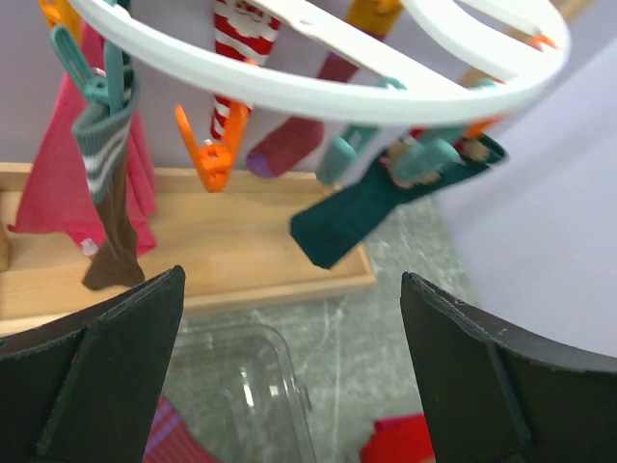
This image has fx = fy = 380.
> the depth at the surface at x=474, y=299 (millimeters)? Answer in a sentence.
The surface at x=474, y=299 has a depth from the camera of 839 mm.
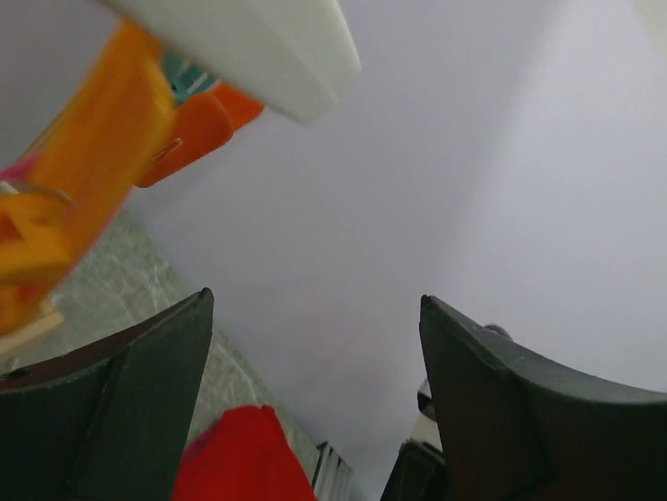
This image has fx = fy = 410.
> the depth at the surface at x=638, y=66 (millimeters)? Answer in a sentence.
The surface at x=638, y=66 has a depth from the camera of 623 mm.
